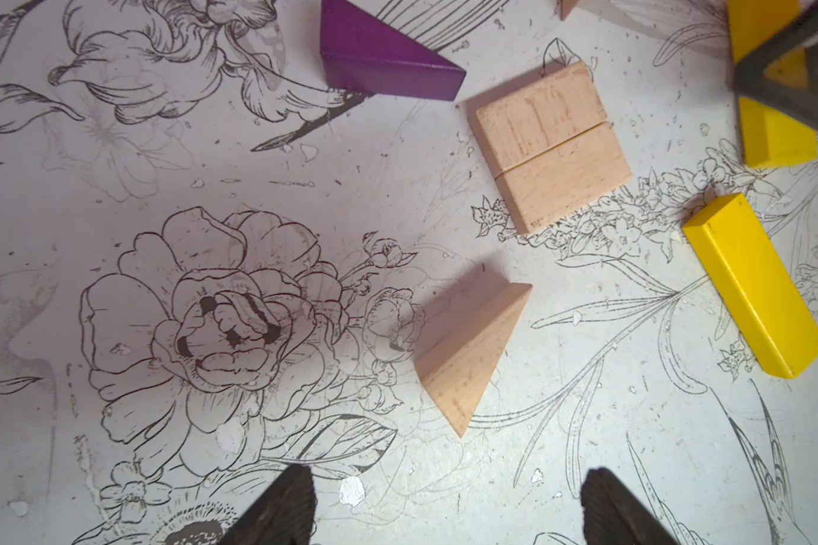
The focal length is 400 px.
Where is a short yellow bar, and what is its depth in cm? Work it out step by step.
Position in the image: (726, 234)
Endpoints: (709, 204), (803, 370)
Apparent size = √((803 - 709)² + (370 - 204)²) = 191 px
Real size ≈ 9.5 cm
Depth = focal length · real size / apparent size = 400 · 9.5 / 191 = 19.9 cm
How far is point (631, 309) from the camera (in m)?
0.208
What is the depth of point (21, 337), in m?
0.159
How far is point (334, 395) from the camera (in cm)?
18.0
